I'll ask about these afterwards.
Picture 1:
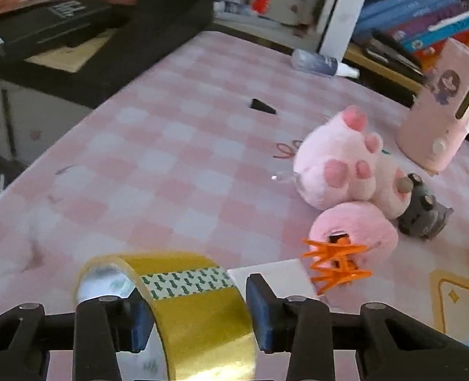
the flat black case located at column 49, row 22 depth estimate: 37 cm
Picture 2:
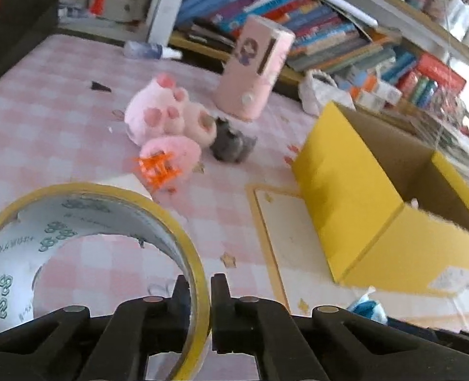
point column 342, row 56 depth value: 84 cm
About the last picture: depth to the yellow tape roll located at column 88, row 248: 29 cm
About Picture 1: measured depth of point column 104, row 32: 44 cm
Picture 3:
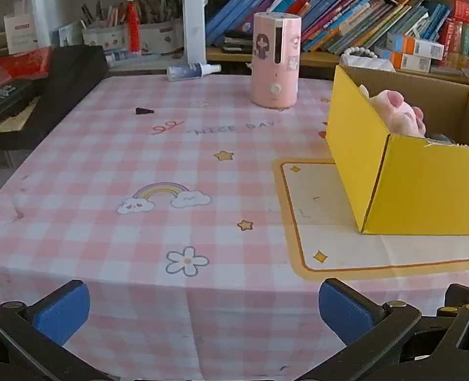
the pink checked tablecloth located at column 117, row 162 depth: 48 cm
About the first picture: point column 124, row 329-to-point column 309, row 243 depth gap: 14 cm
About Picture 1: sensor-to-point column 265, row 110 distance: 42 cm
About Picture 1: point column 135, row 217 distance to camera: 26 cm
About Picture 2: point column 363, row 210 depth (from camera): 36 cm
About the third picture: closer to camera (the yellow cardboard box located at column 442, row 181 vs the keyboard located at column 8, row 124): the yellow cardboard box
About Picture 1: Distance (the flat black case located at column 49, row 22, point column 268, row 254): 37 cm
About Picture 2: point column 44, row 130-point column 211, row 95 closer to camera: point column 44, row 130
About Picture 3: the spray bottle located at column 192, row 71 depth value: 75 cm
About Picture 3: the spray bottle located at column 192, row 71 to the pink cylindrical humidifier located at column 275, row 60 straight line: 23 cm
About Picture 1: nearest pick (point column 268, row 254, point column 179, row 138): point column 268, row 254
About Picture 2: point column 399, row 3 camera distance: 69 cm
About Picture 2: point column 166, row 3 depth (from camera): 64 cm
